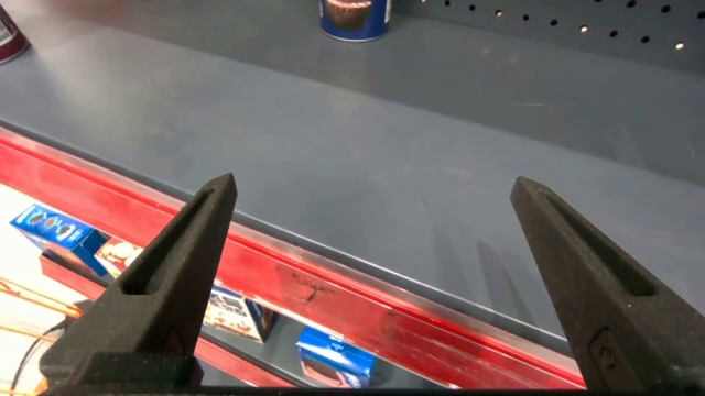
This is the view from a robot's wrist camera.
the grey shelf near (365, 143) → point (630, 108) length: 7 inches
point (20, 91) to point (617, 85) straight line: 16 inches
the grey shelf near (365, 143) depth estimate: 9 inches
d(point (250, 91), point (658, 110)): 11 inches
point (130, 169) to point (277, 101) straight line: 4 inches
